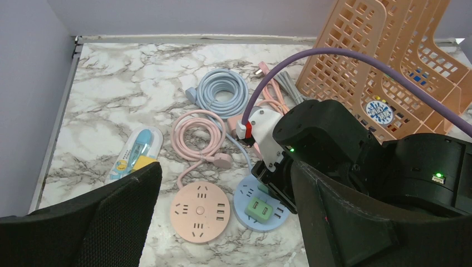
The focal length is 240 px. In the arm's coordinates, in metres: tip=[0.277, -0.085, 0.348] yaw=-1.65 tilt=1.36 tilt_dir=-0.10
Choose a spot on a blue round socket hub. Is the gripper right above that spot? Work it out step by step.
Blue round socket hub: at (248, 191)
Spot straight below the gripper: (217, 229)
Gap right in the image ≈ 0.056 m
Gap up in the image ≈ 0.068 m
Image right, in the arm's axes = (cos(yaw), sin(yaw)) = (cos(-1.65), sin(-1.65)) = (-0.079, -0.997)
Image up, in the arm's axes = (-sin(yaw), cos(yaw)) = (0.997, -0.079)
Move = gap right * image right + gap up * image up = 0.056 * (-0.079, -0.997) + 0.068 * (0.997, -0.079) = (0.063, -0.061) m
Target = tip + move = (0.277, -0.085) + (0.063, -0.061) = (0.340, -0.146) m
Distance to move = sqrt(0.063^2 + (-0.061)^2) = 0.088 m
Lined up (within 0.02 m)? 0.088 >= 0.02, so no
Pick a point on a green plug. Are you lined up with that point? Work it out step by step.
Green plug: at (257, 209)
Spot straight below the gripper: (217, 229)
Gap right in the image ≈ 0.064 m
Gap up in the image ≈ 0.025 m
Image right, in the arm's axes = (cos(yaw), sin(yaw)) = (cos(-1.65), sin(-1.65)) = (-0.079, -0.997)
Image up, in the arm's axes = (-sin(yaw), cos(yaw)) = (0.997, -0.079)
Move = gap right * image right + gap up * image up = 0.064 * (-0.079, -0.997) + 0.025 * (0.997, -0.079) = (0.020, -0.066) m
Target = tip + move = (0.277, -0.085) + (0.020, -0.066) = (0.297, -0.151) m
Distance to move = sqrt(0.020^2 + (-0.066)^2) = 0.069 m
Lined up (within 0.02 m)? 0.069 >= 0.02, so no
